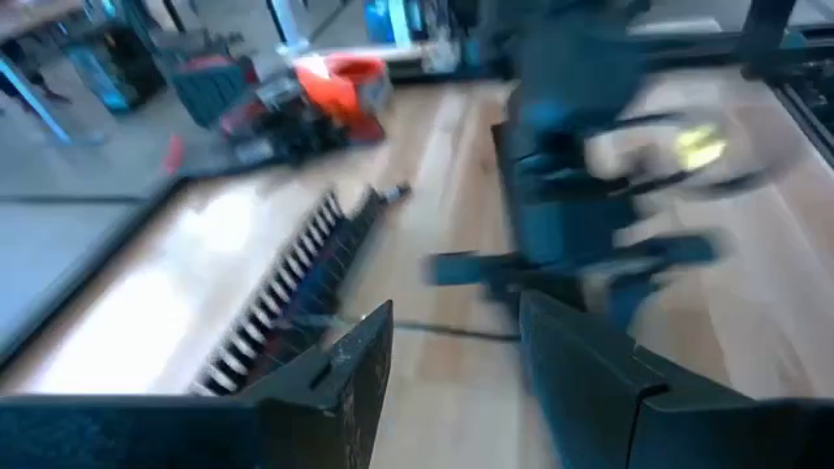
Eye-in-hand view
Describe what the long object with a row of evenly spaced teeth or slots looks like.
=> It is a long, dark strip lined with pale, comb-like bars, though exactly what it is isn't clear.
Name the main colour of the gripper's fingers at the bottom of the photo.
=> Black
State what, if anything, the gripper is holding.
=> The gripper doesn't appear to be holding anything; its jaws are open.
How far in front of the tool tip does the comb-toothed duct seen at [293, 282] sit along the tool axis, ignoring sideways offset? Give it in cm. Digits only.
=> 23.5
